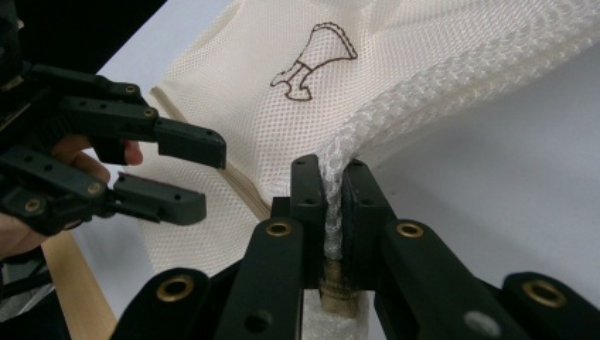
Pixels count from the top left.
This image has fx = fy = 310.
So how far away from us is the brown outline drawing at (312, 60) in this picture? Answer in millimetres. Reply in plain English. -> The distance from the camera to the brown outline drawing at (312, 60) is 254 millimetres.
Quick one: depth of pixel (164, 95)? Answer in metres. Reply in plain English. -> Seen from the camera, pixel (164, 95) lies at a depth of 0.346 metres.
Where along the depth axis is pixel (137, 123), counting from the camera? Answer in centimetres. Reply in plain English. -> The distance from the camera to pixel (137, 123) is 17.1 centimetres.
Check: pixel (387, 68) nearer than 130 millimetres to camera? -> no
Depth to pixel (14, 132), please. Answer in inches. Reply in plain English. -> Pixel (14, 132) has a depth from the camera of 5.8 inches.
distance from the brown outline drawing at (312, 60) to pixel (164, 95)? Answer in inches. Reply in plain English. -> The brown outline drawing at (312, 60) and pixel (164, 95) are 7.4 inches apart.
